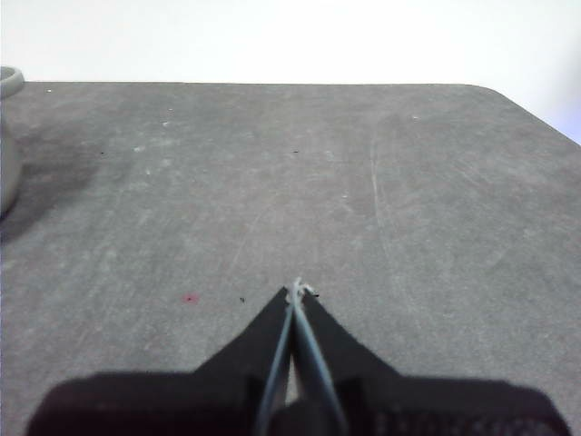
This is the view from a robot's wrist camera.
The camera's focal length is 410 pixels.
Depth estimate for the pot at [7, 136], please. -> 35 centimetres
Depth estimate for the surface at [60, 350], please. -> 25 centimetres
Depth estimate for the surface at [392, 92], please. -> 72 centimetres
